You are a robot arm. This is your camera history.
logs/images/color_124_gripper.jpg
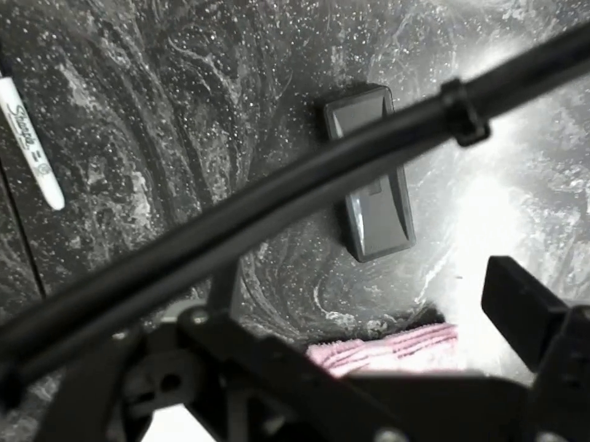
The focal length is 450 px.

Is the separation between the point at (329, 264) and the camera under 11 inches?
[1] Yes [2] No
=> 2
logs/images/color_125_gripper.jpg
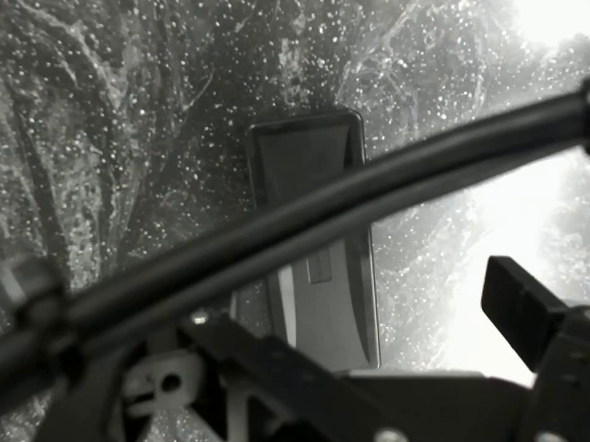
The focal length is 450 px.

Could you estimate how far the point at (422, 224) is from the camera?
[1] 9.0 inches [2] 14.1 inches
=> 1
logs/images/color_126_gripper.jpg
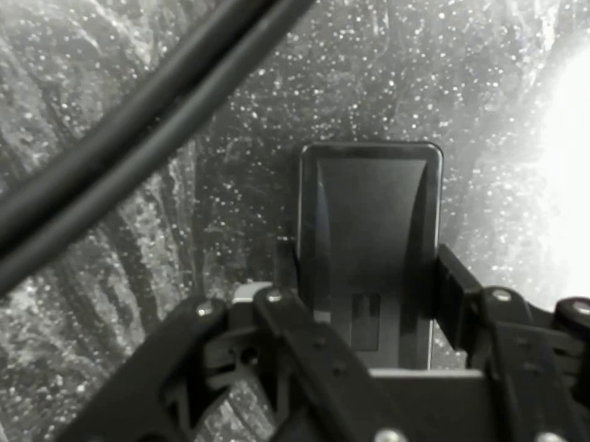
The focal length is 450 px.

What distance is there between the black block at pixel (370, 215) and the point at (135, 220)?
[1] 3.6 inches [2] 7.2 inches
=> 1
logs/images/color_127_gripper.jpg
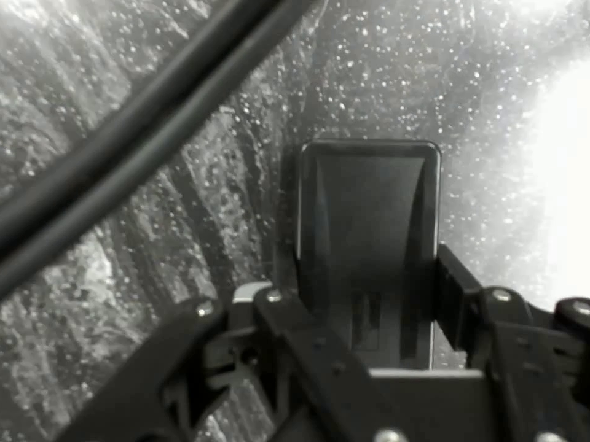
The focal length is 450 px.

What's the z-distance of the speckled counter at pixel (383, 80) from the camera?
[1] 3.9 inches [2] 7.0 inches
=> 2
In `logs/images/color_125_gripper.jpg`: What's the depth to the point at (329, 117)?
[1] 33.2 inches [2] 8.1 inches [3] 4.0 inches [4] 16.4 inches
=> 2
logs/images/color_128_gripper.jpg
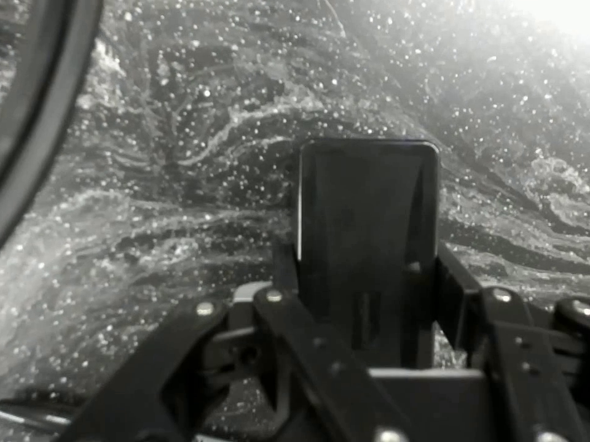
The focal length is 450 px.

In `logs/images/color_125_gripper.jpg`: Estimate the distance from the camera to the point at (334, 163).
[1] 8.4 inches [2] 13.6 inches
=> 1
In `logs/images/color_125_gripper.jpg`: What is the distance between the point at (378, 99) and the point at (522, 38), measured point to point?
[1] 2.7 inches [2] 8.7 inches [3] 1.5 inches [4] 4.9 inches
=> 1
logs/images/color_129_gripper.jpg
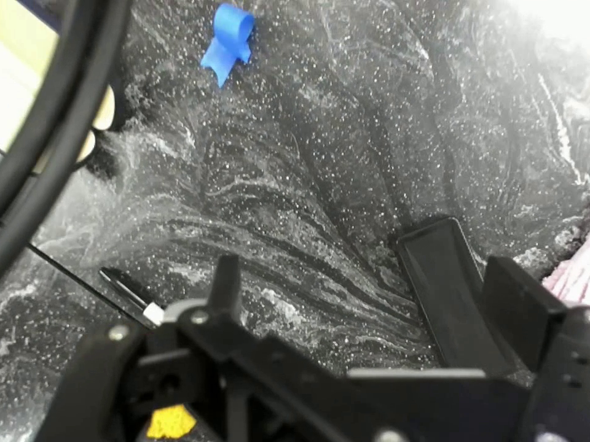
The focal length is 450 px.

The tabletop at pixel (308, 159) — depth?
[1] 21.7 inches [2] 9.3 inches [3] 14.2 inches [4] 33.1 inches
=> 3
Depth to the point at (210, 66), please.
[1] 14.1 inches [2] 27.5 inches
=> 1
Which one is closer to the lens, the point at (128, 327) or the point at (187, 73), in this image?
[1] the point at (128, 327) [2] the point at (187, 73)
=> 1
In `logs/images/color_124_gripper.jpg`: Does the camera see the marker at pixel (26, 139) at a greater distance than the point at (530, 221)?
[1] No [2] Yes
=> 1
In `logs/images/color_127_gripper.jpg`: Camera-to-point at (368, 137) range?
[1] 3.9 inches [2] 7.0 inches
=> 2
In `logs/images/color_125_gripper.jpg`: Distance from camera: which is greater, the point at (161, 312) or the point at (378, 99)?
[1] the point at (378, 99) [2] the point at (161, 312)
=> 1
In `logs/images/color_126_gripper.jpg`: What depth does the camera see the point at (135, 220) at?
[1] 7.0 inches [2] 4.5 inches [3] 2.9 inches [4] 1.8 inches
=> 1
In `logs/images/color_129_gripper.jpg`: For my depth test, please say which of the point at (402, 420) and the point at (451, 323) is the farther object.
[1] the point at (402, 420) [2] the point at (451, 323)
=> 2
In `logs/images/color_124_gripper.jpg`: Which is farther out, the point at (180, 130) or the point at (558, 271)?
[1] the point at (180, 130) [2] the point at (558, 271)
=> 2
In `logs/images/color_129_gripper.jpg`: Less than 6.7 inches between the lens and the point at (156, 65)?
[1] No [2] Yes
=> 1
